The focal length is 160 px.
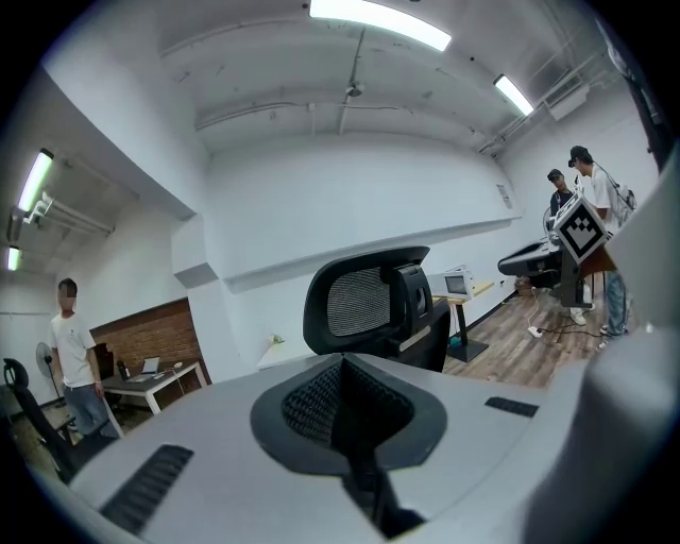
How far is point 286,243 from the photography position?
4.942ft

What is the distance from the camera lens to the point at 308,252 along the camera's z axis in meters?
1.534

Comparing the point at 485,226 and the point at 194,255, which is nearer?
the point at 194,255

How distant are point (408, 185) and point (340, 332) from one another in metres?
2.194

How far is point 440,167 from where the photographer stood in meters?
2.033

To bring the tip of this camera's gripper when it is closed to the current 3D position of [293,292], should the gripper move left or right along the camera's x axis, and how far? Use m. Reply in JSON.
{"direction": "left", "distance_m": 0.489}

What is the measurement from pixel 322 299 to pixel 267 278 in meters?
1.480

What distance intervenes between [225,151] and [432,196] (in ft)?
9.268

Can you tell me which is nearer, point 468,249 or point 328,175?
point 328,175

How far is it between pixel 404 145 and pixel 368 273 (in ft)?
8.999

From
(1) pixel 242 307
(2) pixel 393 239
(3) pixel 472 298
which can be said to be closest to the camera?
(3) pixel 472 298

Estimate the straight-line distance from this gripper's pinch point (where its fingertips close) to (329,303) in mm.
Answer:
180

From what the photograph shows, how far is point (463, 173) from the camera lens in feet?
7.023

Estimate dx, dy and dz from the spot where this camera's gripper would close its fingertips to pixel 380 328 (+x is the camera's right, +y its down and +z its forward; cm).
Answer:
(7.2, 5.6, 19.2)

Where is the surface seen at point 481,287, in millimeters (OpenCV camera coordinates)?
(1354, 133, 1244)

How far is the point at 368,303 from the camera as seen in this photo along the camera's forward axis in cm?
29.7

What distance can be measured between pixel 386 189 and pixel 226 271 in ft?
6.504

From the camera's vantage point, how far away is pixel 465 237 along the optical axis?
2036 mm

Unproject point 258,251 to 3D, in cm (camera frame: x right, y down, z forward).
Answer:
(-79.5, -21.7, 145.2)

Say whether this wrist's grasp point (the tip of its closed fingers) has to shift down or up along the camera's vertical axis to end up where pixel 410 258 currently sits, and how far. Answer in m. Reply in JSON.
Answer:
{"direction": "up", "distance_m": 0.083}

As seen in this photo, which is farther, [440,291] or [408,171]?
[408,171]

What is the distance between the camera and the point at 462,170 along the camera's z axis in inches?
84.61

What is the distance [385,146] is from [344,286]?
8.287ft

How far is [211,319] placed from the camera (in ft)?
4.157

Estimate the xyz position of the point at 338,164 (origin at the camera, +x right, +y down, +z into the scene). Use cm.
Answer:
(-2.6, -132.5, 171.8)

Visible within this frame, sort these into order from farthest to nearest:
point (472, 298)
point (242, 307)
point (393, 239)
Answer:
1. point (393, 239)
2. point (242, 307)
3. point (472, 298)

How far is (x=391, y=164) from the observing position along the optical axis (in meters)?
1.856
